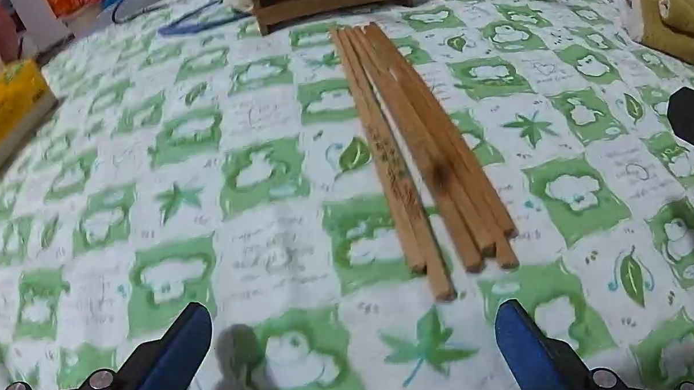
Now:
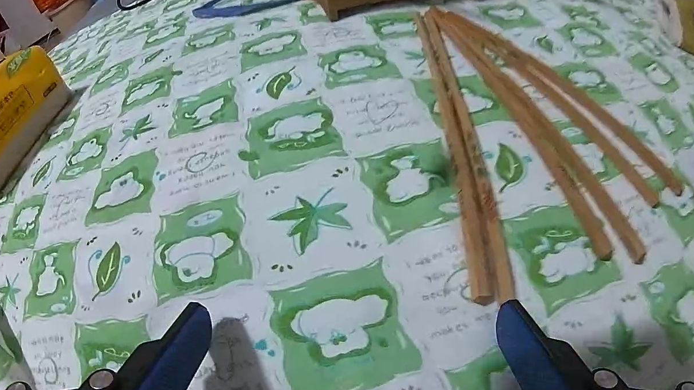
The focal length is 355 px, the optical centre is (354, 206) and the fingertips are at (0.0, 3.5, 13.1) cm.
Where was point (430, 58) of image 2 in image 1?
[328, 64]
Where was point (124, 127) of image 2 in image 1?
[85, 129]
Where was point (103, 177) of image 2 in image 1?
[62, 167]
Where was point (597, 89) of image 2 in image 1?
[499, 82]
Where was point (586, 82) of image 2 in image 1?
[488, 76]
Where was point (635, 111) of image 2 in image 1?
[543, 102]
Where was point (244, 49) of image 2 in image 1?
[183, 63]
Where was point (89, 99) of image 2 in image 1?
[68, 105]
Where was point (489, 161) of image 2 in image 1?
[335, 153]
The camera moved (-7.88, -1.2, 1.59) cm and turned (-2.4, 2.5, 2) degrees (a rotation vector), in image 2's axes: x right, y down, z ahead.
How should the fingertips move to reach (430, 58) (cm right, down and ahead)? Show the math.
In image 1: (328, 64)
Lens distortion: too large to triangulate
Estimated depth: about 20.0 cm
Right of the camera: about 4.7 cm
Down from the camera: about -9.1 cm
From the fingertips = (right, down, depth) - fingertips = (4.7, -9.1, 20.0) - (0.0, 3.5, 13.1) = (4.7, -12.6, 6.9) cm
Between the fingers? no
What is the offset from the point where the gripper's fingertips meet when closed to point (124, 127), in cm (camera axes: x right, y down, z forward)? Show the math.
In image 1: (85, 129)
Lens distortion: too large to triangulate
Estimated depth: about 19.0 cm
Right of the camera: about -14.9 cm
Down from the camera: about -5.1 cm
From the fingertips = (right, down, depth) - fingertips = (-14.9, -5.1, 19.0) - (0.0, 3.5, 13.1) = (-14.9, -8.6, 5.9) cm
Between the fingers? no
